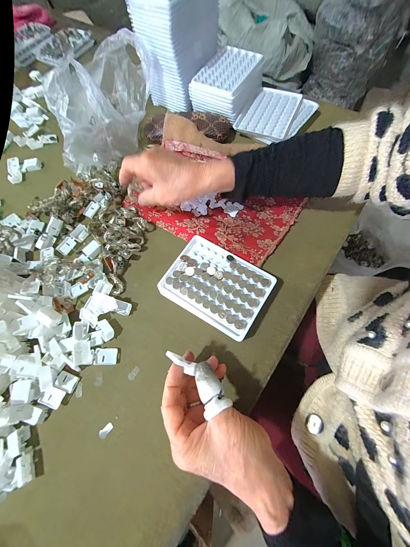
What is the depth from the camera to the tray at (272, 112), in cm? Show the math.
Edges: (279, 89), (256, 140)
Real size parallel to the image plane ~ 10.5 cm
Size in the image = sqrt((279 - 256)**2 + (140 - 89)**2) = 56 px
Focal length ~ 220 px
Distance = focal length * real size / size in the image = 220 * 10.5 / 56 = 41.2 cm
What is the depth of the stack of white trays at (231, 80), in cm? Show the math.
Edges: (255, 53), (231, 123)
Real size parallel to the image plane ~ 14.3 cm
Size in the image = sqrt((255 - 231)**2 + (123 - 53)**2) = 74 px
Distance = focal length * real size / size in the image = 220 * 14.3 / 74 = 42.5 cm
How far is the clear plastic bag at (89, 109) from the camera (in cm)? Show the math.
Edges: (68, 55), (101, 167)
Real size parallel to the image plane ~ 20.2 cm
Size in the image = sqrt((101 - 68)**2 + (167 - 55)**2) = 117 px
Distance = focal length * real size / size in the image = 220 * 20.2 / 117 = 38.0 cm
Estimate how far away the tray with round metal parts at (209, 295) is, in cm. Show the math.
Edges: (173, 262), (259, 311)
Real size parallel to the image plane ~ 13.6 cm
Size in the image = sqrt((259 - 173)**2 + (311 - 262)**2) = 99 px
Distance = focal length * real size / size in the image = 220 * 13.6 / 99 = 30.2 cm
